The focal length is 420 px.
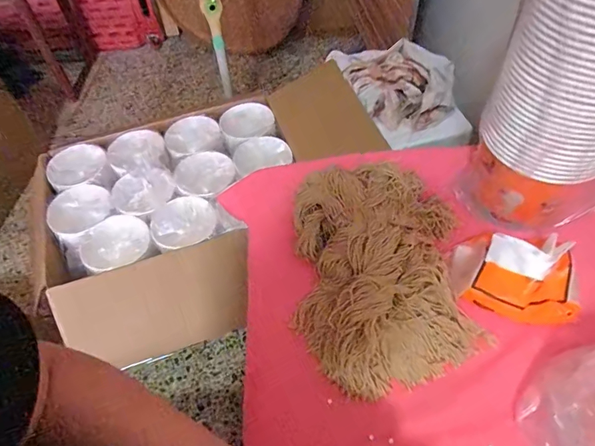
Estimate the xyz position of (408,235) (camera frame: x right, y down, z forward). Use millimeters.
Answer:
(145, 16, 549)

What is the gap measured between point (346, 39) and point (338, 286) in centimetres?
158.5

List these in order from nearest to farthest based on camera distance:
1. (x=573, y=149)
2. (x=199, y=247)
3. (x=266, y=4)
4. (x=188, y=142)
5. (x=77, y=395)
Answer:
(x=77, y=395), (x=573, y=149), (x=199, y=247), (x=188, y=142), (x=266, y=4)

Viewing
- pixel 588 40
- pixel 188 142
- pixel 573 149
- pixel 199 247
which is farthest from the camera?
pixel 188 142

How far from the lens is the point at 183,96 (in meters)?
1.833

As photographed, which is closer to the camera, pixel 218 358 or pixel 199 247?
pixel 199 247

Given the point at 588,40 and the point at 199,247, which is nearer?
the point at 588,40

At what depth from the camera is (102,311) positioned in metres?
0.960

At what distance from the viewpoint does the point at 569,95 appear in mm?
437

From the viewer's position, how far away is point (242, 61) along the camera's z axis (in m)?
1.934

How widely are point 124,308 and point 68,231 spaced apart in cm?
24.1

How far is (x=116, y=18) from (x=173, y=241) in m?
1.457

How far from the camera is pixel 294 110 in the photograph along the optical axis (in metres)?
1.226

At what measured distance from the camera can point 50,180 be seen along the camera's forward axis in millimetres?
1086

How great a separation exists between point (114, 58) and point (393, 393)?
1.778 meters

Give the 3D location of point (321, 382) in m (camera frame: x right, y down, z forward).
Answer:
(0.030, 0.199, 0.526)

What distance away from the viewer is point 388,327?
1.716ft

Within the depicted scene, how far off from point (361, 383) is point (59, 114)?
179.5cm

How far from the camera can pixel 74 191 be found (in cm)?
108.2

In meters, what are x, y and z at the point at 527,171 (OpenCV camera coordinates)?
(0.285, -0.064, 0.522)

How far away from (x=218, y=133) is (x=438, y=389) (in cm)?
90.4

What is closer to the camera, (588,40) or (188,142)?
(588,40)

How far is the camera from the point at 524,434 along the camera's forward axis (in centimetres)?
47.5
